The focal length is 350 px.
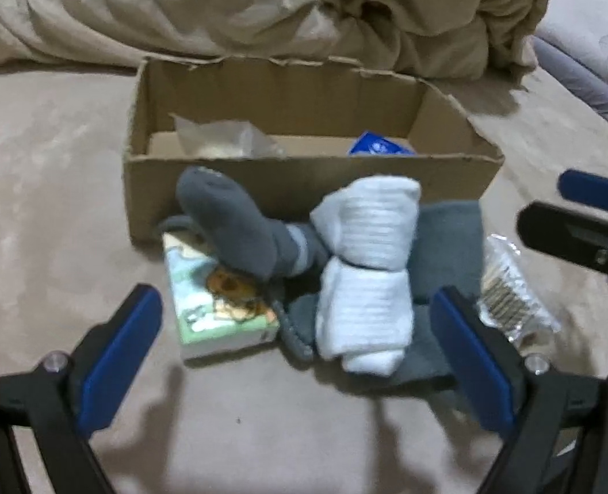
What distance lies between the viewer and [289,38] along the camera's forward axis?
1.159 ft

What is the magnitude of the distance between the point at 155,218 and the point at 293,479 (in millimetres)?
148

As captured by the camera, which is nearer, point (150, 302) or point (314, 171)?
point (150, 302)

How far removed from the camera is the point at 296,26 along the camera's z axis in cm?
34.7

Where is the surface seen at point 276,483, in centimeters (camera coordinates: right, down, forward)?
(-1.1, 11.0, 13.5)

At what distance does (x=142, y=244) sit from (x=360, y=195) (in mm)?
127

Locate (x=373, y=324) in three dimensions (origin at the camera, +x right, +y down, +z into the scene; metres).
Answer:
(0.030, 0.035, 0.151)

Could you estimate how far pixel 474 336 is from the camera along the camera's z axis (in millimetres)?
87

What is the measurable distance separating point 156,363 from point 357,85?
25.7cm

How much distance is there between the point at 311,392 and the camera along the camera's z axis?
0.546 feet

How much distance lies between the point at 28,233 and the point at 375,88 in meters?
0.293

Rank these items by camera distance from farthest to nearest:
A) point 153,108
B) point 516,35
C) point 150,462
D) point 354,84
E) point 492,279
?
point 516,35
point 354,84
point 153,108
point 492,279
point 150,462

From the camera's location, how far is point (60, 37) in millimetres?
282

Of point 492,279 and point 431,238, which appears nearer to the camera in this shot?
point 431,238

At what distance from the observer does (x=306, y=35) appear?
0.359 meters

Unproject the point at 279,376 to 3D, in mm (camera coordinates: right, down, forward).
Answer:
(-11, 65, 168)

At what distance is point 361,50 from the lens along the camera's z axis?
1.326 feet

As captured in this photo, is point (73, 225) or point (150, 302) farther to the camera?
point (73, 225)

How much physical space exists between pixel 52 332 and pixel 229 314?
0.097 meters

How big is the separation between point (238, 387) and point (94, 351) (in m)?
0.094

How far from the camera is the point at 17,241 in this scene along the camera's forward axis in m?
0.166

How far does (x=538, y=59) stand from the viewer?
2.959 ft

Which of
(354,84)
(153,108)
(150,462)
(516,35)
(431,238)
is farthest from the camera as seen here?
(516,35)
